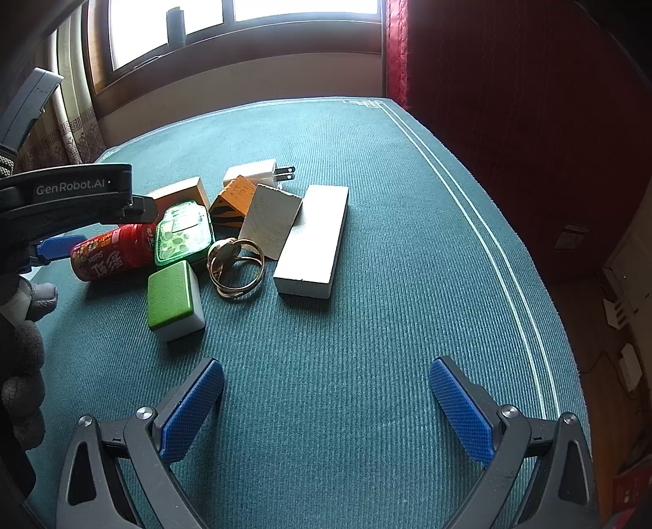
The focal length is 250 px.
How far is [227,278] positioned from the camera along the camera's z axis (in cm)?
14.5

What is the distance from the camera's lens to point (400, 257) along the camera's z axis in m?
0.153

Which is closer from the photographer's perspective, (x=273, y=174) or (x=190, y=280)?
(x=190, y=280)

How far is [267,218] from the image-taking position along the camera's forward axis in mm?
148

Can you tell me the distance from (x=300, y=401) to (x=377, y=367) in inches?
1.55

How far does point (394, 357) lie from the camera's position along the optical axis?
0.380 feet

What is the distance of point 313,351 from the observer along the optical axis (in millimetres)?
119

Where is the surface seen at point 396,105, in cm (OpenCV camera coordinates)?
(14.2, -37.2, 40.2)

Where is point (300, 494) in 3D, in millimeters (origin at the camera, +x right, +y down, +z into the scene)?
(-12, 88, 78)

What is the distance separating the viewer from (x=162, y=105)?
1.726ft

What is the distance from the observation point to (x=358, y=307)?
0.436ft

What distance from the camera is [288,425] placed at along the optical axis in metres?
0.098

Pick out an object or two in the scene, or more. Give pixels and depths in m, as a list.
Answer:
- grey slab (269, 219): 0.148 m

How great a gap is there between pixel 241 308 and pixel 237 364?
3.3cm

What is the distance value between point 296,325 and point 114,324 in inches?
5.18

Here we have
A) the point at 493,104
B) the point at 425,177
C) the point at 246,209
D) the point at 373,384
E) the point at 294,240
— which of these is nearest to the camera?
the point at 373,384

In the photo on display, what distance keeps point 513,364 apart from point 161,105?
100.5 centimetres

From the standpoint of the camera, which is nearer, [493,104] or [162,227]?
[162,227]
